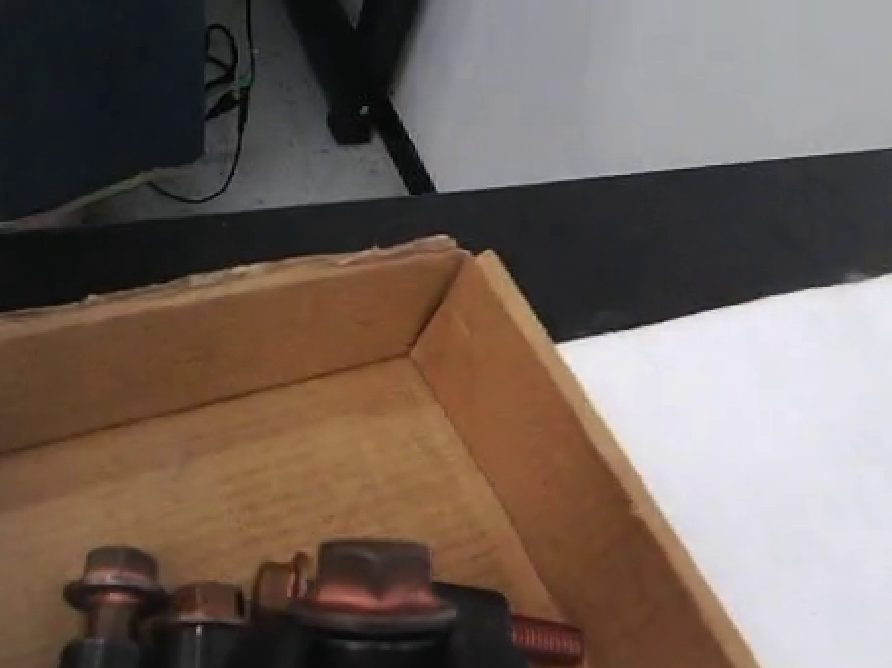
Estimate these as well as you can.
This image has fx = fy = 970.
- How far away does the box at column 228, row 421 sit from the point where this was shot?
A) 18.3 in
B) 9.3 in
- B) 9.3 in
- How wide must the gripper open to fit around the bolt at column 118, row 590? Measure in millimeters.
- 17 mm
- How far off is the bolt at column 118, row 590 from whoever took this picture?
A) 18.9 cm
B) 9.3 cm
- A) 18.9 cm
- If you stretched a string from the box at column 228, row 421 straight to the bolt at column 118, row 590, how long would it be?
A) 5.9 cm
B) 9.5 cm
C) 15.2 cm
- A) 5.9 cm
